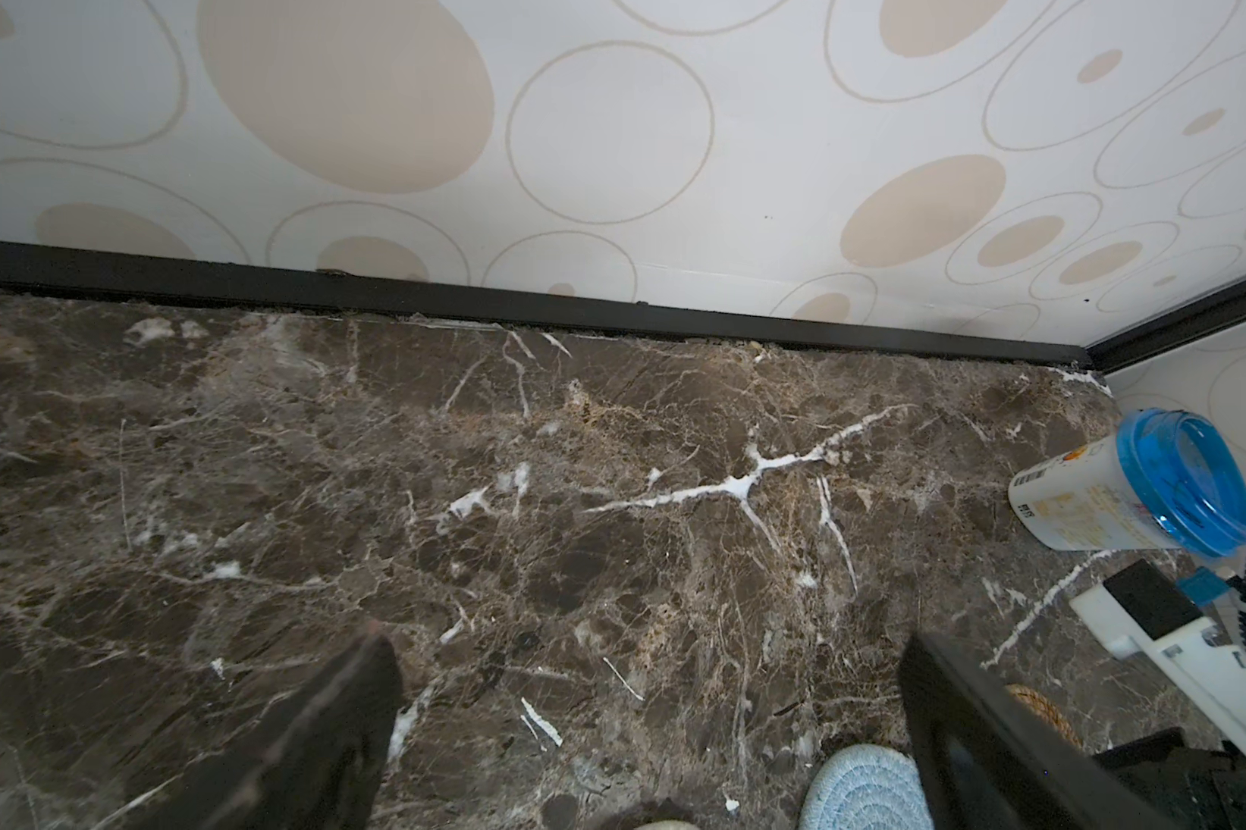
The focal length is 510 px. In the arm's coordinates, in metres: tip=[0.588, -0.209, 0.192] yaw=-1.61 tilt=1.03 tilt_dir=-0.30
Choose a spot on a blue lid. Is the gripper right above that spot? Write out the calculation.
Blue lid: pixel (1186, 483)
Spot straight below the gripper: (504, 670)
Gap right in the image: about 0.396 m
Gap up in the image: about 0.096 m
Image right, in the arm's axes = (cos(yaw), sin(yaw)) = (cos(-1.61), sin(-1.61)) = (-0.039, -0.999)
Image up, in the arm's axes = (-sin(yaw), cos(yaw)) = (0.999, -0.039)
Move = gap right * image right + gap up * image up = 0.396 * (-0.039, -0.999) + 0.096 * (0.999, -0.039) = (0.080, -0.399) m
Target = tip + move = (0.588, -0.209) + (0.080, -0.399) = (0.668, -0.608) m
Length of the move = sqrt(0.080^2 + (-0.399)^2) = 0.407 m
Lined up (within 0.02 m)? 0.407 >= 0.02, so no
